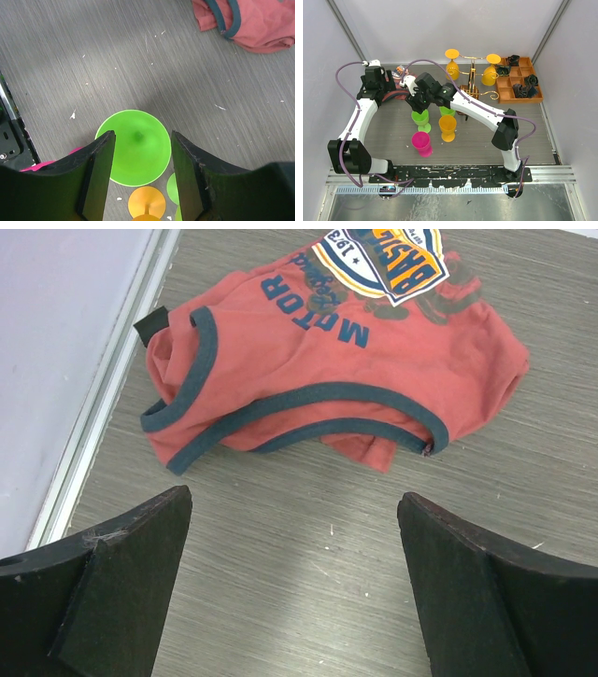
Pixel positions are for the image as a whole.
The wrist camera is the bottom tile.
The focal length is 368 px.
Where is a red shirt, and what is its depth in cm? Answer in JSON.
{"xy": [317, 369], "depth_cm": 31.6}
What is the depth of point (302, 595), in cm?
33.9
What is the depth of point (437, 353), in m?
0.346
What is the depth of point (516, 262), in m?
0.376
